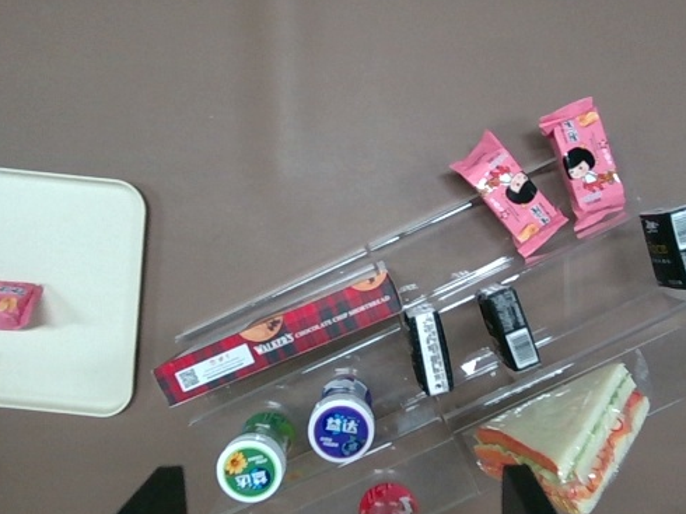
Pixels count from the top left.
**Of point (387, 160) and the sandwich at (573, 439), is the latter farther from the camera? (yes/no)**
No.

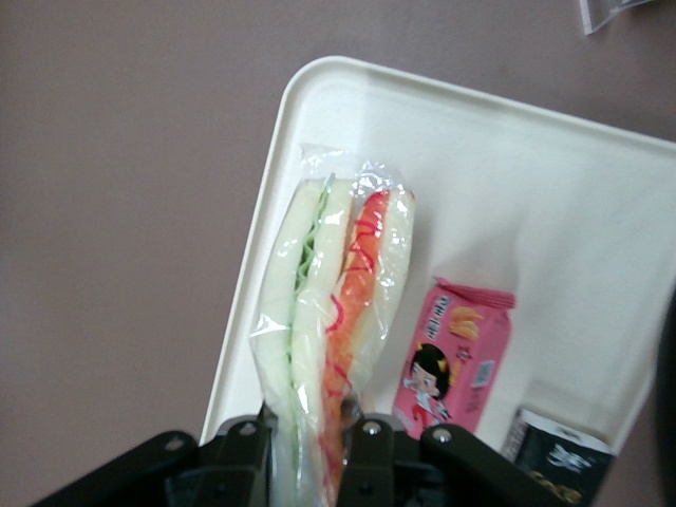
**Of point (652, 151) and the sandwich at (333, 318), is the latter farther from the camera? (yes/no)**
No.

